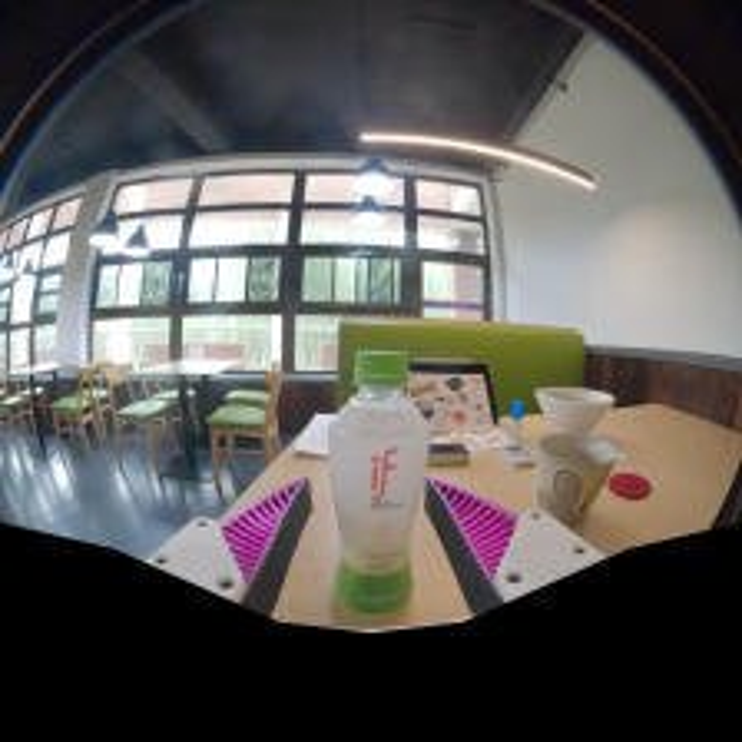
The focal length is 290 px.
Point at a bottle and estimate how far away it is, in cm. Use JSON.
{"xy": [375, 445], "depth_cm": 14.8}
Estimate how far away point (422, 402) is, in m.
0.691
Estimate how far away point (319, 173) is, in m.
2.926
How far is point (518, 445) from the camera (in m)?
0.506
